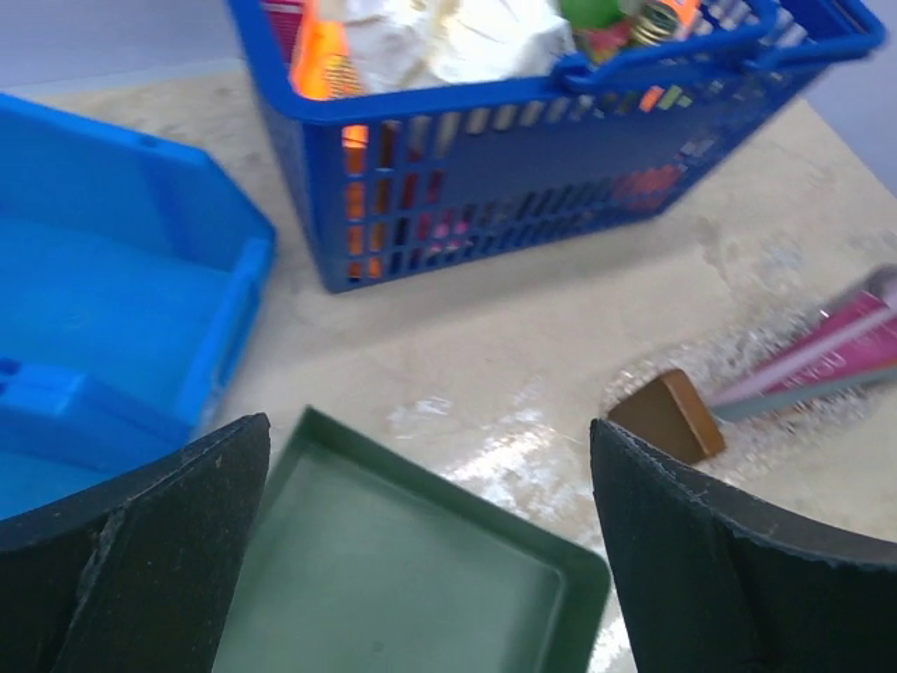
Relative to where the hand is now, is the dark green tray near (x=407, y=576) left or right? Left.
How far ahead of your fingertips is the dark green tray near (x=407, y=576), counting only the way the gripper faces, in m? 0.034 m.
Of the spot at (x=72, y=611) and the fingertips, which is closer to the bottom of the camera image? The spot at (x=72, y=611).
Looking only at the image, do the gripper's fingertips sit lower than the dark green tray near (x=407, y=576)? No.
